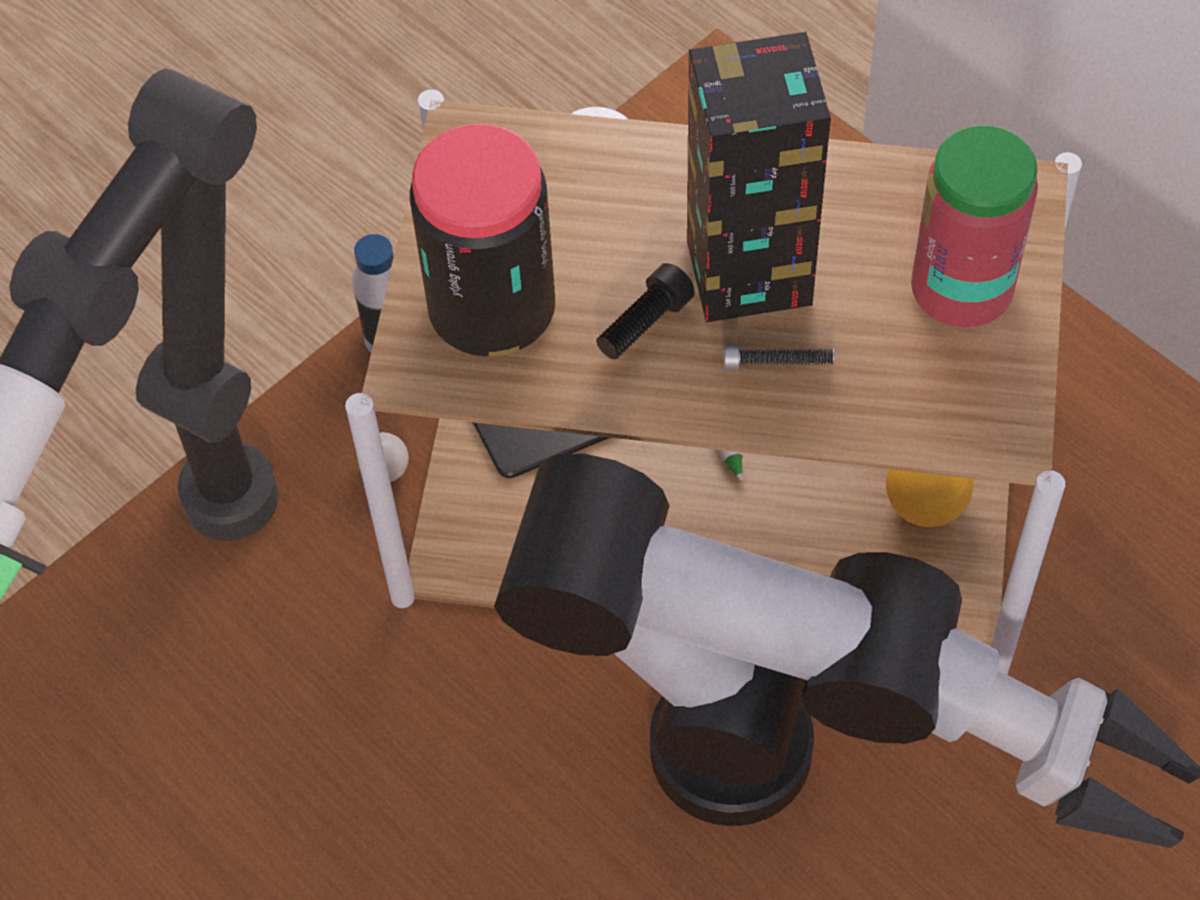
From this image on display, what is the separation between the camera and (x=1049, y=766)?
1.503 metres

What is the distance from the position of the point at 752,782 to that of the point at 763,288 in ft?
1.140

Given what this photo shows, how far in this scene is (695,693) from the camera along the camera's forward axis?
4.990ft

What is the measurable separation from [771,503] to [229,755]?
45.6 centimetres

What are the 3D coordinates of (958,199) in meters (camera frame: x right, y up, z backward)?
(0.221, 0.155, -1.403)

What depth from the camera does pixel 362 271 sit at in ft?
5.782

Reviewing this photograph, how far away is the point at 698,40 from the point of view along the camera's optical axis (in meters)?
2.841

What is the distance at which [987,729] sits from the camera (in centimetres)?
152.2

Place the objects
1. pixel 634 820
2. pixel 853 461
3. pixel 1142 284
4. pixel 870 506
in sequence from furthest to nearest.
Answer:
pixel 1142 284
pixel 870 506
pixel 634 820
pixel 853 461

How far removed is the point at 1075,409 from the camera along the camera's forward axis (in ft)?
5.945

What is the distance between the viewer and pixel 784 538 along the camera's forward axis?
1.754 meters

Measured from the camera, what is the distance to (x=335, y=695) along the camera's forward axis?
5.589 ft

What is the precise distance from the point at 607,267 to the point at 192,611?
0.447m

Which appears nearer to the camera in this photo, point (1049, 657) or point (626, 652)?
point (626, 652)

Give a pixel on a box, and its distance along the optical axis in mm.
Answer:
[755,174], 1391 mm

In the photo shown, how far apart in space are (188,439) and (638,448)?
0.357 metres

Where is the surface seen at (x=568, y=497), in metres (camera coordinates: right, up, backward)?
(-0.020, -0.030, -1.434)

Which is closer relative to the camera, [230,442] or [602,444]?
[230,442]
